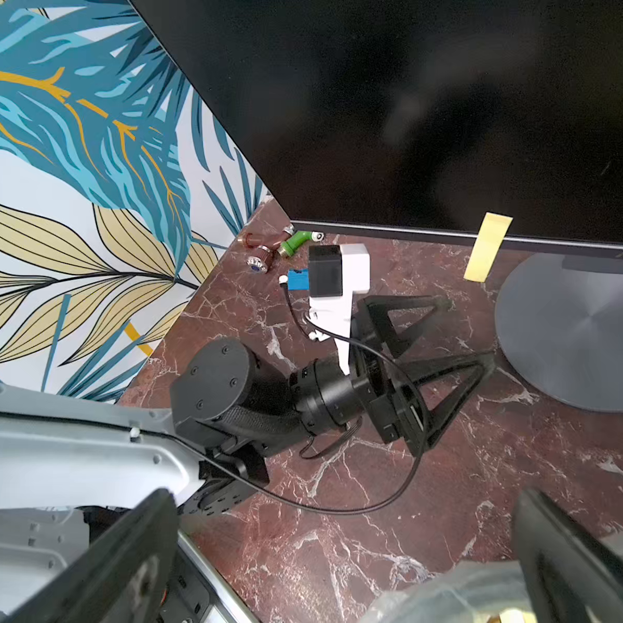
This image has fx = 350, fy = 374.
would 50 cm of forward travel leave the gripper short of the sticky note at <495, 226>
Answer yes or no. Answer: No
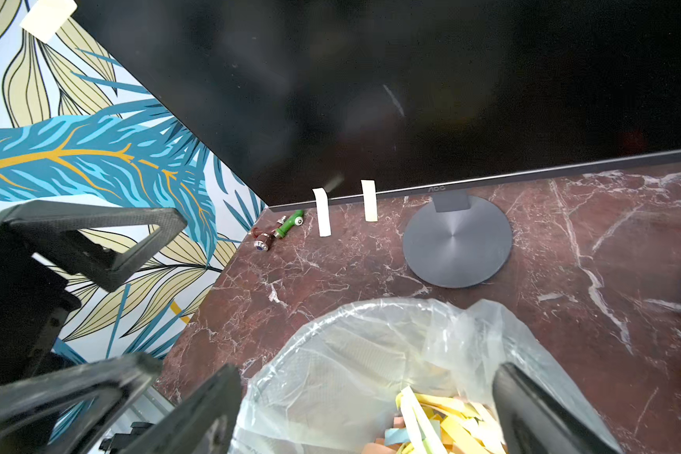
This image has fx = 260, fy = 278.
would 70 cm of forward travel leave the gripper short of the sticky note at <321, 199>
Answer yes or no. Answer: No
